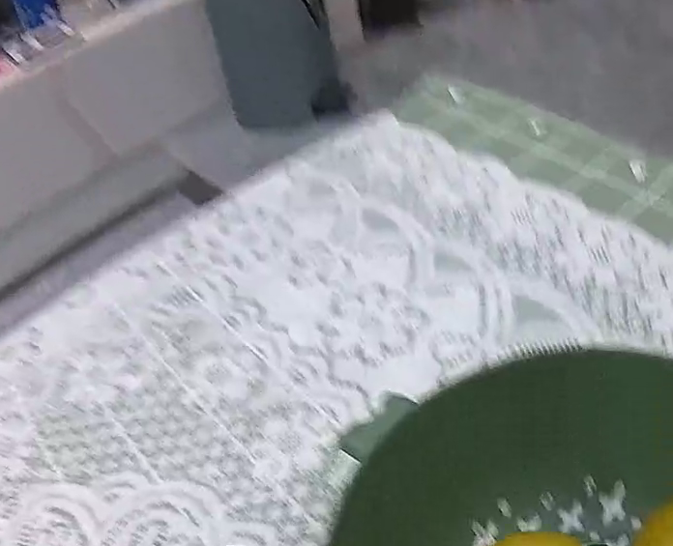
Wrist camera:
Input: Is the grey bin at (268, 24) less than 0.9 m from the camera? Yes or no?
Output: no
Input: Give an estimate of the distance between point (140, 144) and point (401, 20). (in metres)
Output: 0.80 m
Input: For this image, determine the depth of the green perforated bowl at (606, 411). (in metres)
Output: 0.29 m
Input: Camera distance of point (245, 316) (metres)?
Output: 0.47 m
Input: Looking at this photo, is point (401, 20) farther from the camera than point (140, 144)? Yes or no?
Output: yes
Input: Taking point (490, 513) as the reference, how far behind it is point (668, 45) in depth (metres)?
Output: 1.33 m
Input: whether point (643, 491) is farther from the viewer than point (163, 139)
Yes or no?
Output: no
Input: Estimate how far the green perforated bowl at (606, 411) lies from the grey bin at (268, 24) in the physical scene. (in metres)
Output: 1.29 m
